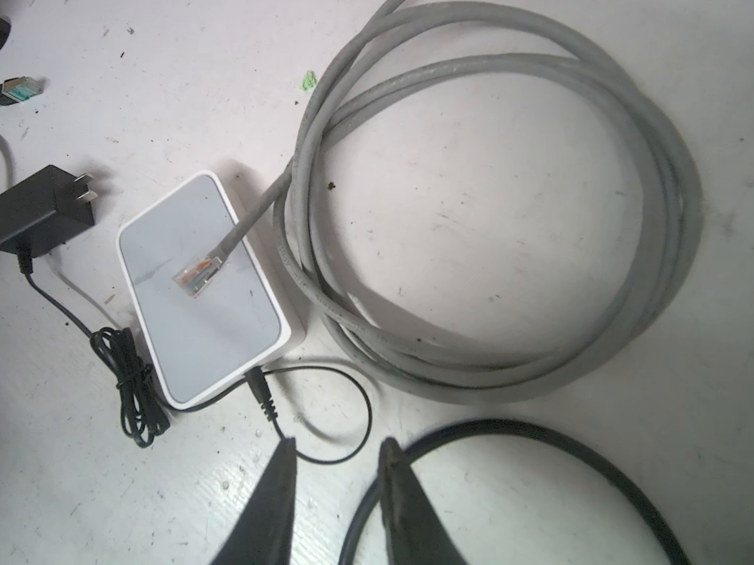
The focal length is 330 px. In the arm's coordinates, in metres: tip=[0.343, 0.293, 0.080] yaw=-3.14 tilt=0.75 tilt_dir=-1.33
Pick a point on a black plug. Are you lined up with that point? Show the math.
Black plug: at (40, 214)
Going straight down, the gripper lands at: (365, 414)
Offset right in the picture ≈ -0.191 m
Offset up in the picture ≈ 0.103 m
Picture right, in the arm's axes = (cos(yaw), sin(yaw)) = (cos(-3.14), sin(-3.14)) = (-1.000, -0.002)
Picture up, in the arm's axes = (-sin(yaw), cos(yaw)) = (0.002, -1.000)
Move = offset right × picture right + offset up × picture up = -0.191 × (-1.000, -0.002) + 0.103 × (0.002, -1.000) = (0.191, -0.103) m
Target = tip + move = (0.343, 0.293) + (0.191, -0.103) = (0.534, 0.190) m
Length of the move = √(0.191² + (-0.103)²) = 0.217 m
Lined up (within 0.02 m)? 0.217 ≥ 0.02, so no
